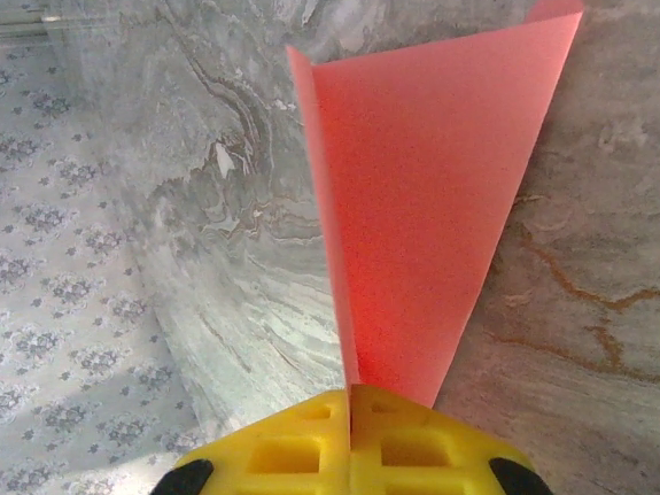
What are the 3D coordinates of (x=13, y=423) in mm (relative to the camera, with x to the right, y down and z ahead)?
(-431, 239, 624)

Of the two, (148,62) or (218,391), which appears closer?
(148,62)

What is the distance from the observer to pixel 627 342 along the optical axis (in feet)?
0.272

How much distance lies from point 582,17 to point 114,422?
767 mm

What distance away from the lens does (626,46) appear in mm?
67

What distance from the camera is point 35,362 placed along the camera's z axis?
644 mm

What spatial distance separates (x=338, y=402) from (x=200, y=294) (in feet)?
1.054

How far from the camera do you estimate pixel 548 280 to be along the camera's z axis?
0.093m

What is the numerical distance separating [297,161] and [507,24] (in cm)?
9.7

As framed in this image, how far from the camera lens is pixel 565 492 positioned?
10.9 centimetres

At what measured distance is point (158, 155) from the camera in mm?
346

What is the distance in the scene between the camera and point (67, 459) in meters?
0.645

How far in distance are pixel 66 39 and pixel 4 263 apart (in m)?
0.324

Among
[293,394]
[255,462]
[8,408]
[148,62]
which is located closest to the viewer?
[255,462]

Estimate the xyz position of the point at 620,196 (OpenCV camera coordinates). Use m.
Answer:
(0.050, -0.009, 0.075)

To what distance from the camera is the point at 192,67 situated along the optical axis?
0.226 m

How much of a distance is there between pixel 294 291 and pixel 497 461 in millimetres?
153

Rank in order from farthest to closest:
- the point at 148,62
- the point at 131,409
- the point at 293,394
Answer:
the point at 131,409, the point at 148,62, the point at 293,394

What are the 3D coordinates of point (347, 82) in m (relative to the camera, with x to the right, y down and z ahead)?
(0.004, -0.040, 0.108)

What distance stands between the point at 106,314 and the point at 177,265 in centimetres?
33.8

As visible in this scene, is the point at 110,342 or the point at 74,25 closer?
the point at 74,25

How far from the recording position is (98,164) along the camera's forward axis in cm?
69.8
